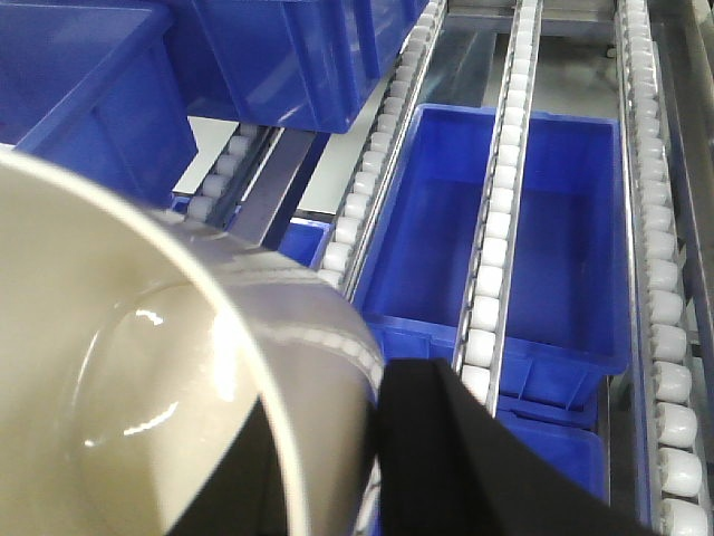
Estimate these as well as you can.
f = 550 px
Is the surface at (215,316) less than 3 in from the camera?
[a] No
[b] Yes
a
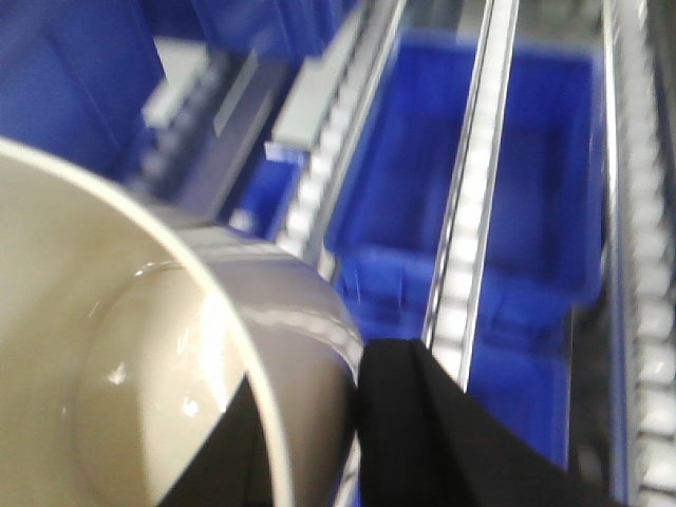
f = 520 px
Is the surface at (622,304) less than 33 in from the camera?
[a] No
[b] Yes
b
